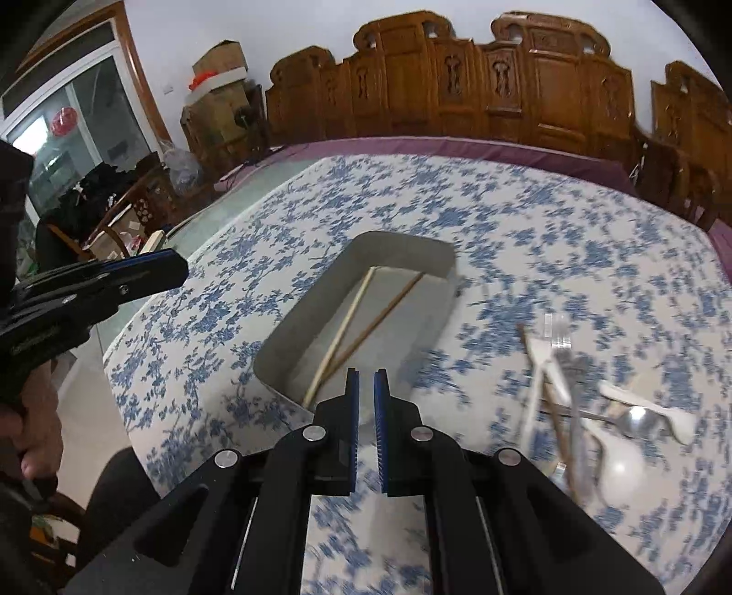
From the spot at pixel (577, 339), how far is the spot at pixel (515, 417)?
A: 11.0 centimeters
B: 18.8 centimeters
A
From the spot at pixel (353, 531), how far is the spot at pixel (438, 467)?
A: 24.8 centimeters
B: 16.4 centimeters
B
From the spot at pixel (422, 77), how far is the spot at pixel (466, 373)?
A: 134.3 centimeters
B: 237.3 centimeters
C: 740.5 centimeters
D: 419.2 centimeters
A
